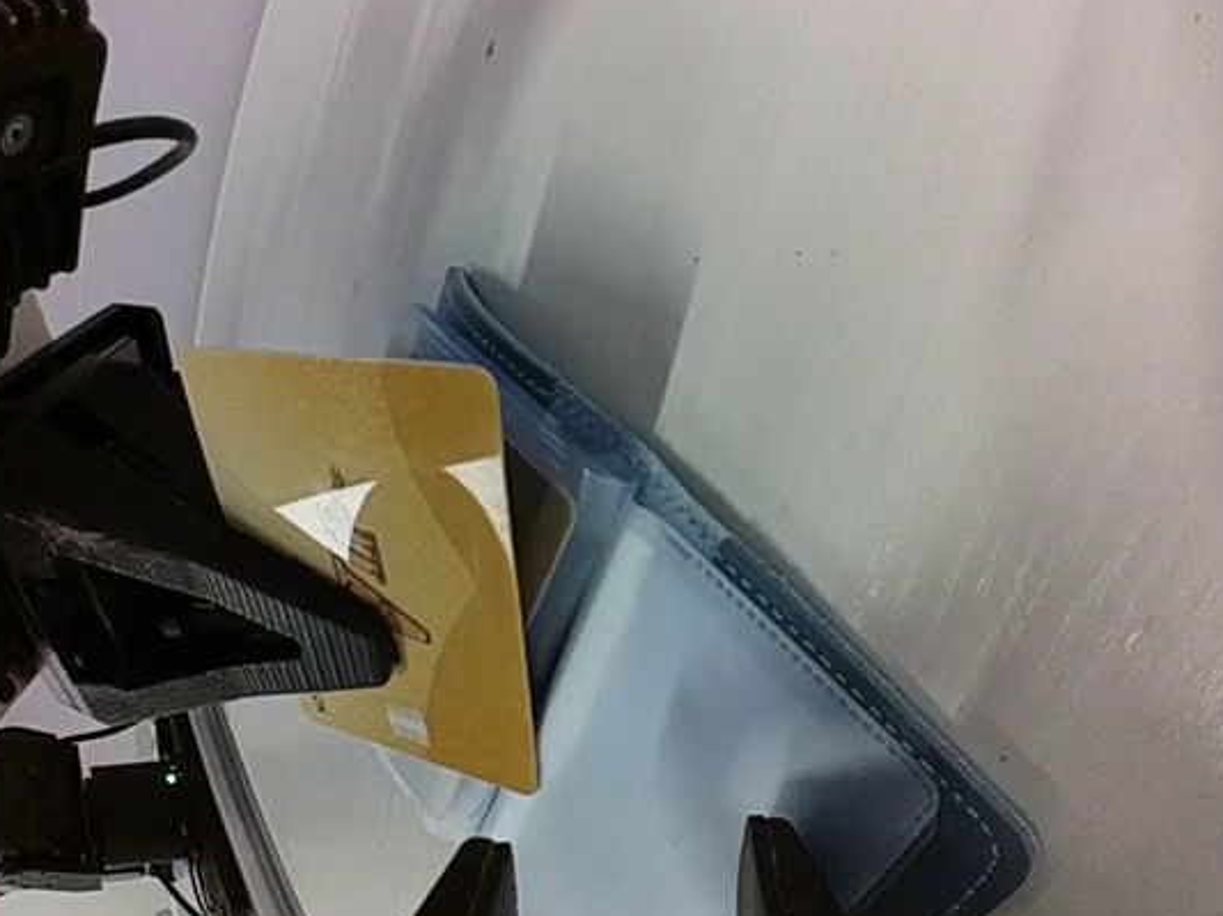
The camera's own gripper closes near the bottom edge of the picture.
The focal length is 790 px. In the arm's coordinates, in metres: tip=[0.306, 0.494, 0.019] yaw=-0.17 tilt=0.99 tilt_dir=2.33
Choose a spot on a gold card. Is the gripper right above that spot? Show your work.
Gold card: pixel (361, 467)
Where the gripper would land: (720, 830)
Offset right in the image: about -0.032 m
Offset up in the image: about 0.053 m
Image right, in the arm's axes = (cos(yaw), sin(yaw)) = (cos(-0.17), sin(-0.17)) = (0.986, -0.169)
Image up, in the arm's axes = (-sin(yaw), cos(yaw)) = (0.169, 0.986)
Move = offset right * image right + offset up * image up = -0.032 * (0.986, -0.169) + 0.053 * (0.169, 0.986) = (-0.023, 0.058) m
New position = tip + move = (0.306, 0.494) + (-0.023, 0.058) = (0.283, 0.552) m
Distance to move = sqrt((-0.023)^2 + 0.058^2) = 0.062 m
Lined up (within 0.02 m)? 0.062 >= 0.02, so no
